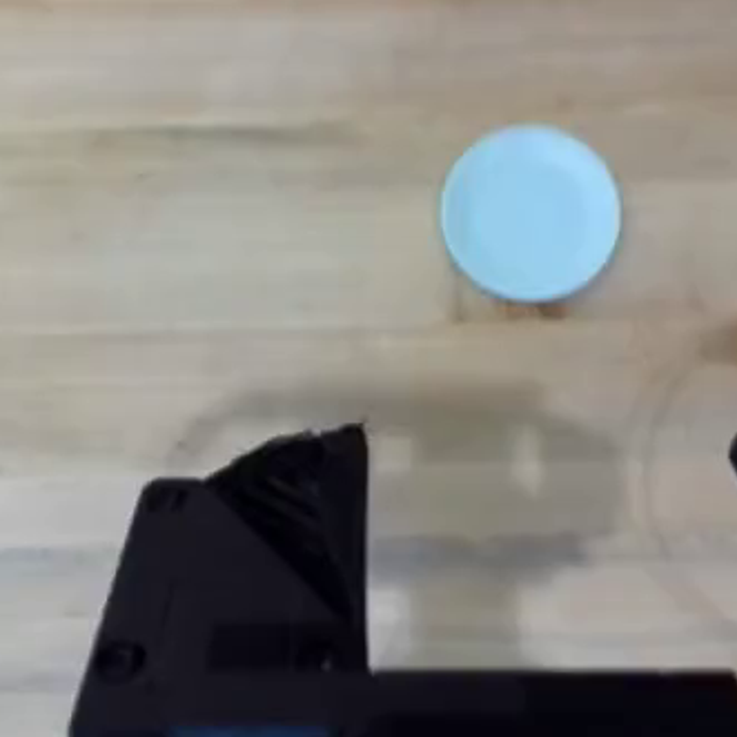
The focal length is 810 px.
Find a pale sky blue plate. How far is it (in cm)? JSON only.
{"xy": [531, 214], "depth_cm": 52.4}
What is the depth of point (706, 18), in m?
0.54
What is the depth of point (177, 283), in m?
0.53
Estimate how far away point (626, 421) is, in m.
0.52
